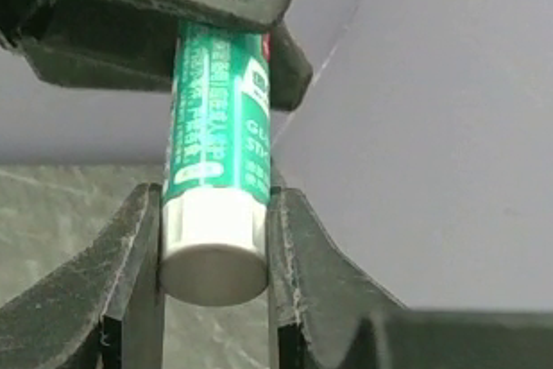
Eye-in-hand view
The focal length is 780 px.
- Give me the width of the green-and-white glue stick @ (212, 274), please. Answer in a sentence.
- The span of the green-and-white glue stick @ (212, 274) from edge to edge is 1.8 cm.
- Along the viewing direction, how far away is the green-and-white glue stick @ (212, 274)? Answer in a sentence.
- The camera's distance to the green-and-white glue stick @ (212, 274) comes out to 12.7 cm.
